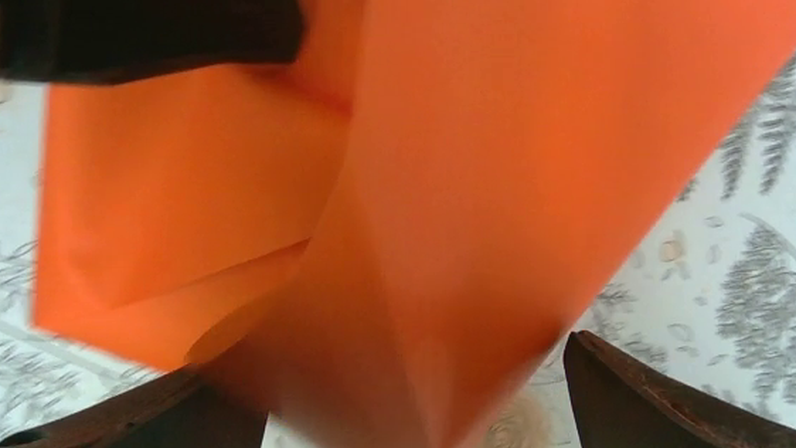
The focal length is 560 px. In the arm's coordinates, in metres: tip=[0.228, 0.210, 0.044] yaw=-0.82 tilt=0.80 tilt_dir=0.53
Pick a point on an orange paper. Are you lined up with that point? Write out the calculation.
Orange paper: pixel (364, 230)
Going straight down, the gripper lands at: (399, 319)
Offset right in the picture ≈ -0.013 m
Offset up in the picture ≈ 0.030 m
Picture right, in the arm's axes = (cos(yaw), sin(yaw)) = (cos(-0.82), sin(-0.82)) = (0.682, -0.731)
Picture up, in the arm's axes = (-sin(yaw), cos(yaw)) = (0.731, 0.682)
Move = offset right * picture right + offset up * picture up = -0.013 * (0.682, -0.731) + 0.030 * (0.731, 0.682) = (0.013, 0.030) m
New position = tip + move = (0.228, 0.210) + (0.013, 0.030) = (0.241, 0.240) m
Length of the move = sqrt(0.013^2 + 0.030^2) = 0.033 m
Lined up (within 0.02 m)? 0.033 >= 0.02, so no
